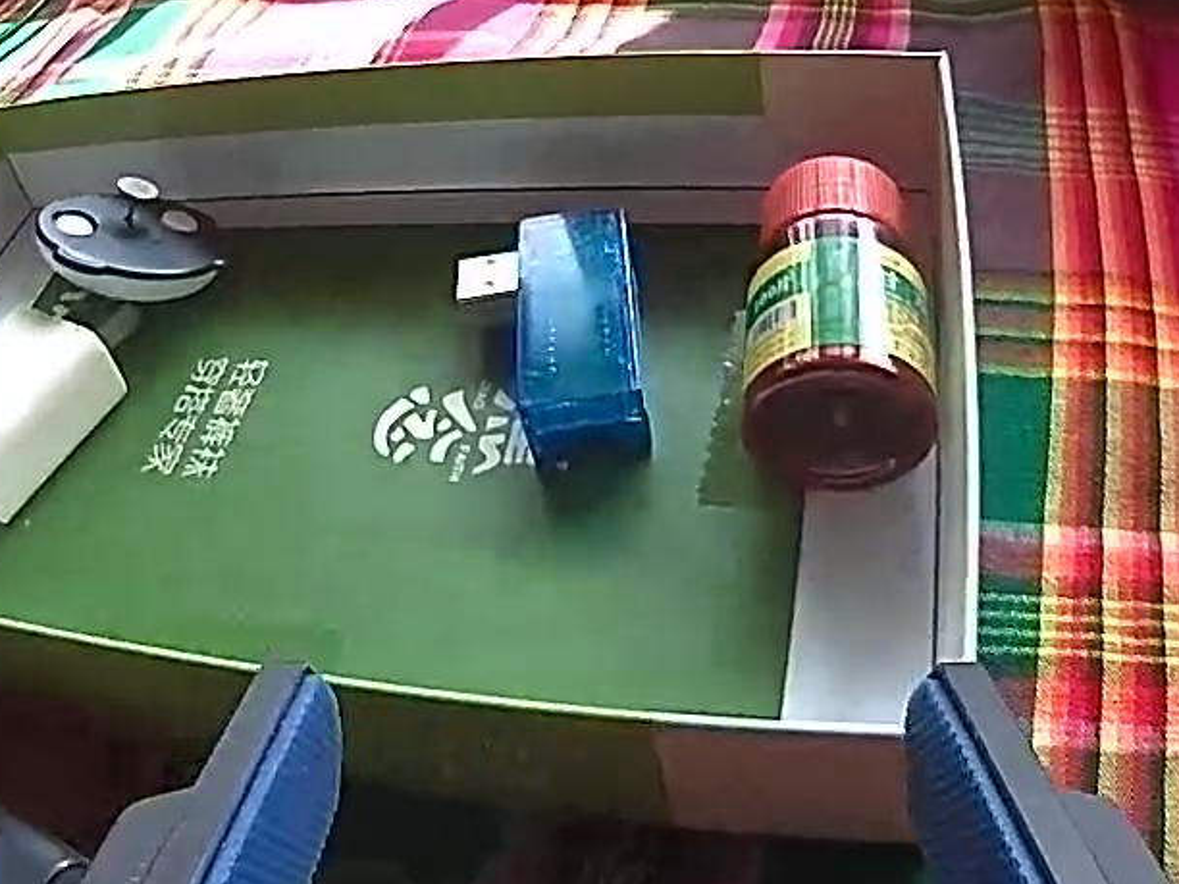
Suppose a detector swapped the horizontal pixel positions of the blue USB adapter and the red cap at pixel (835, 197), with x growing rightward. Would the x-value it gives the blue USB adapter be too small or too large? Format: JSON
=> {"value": "too large"}
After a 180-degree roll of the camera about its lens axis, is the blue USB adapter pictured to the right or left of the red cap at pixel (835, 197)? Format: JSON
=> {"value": "right"}
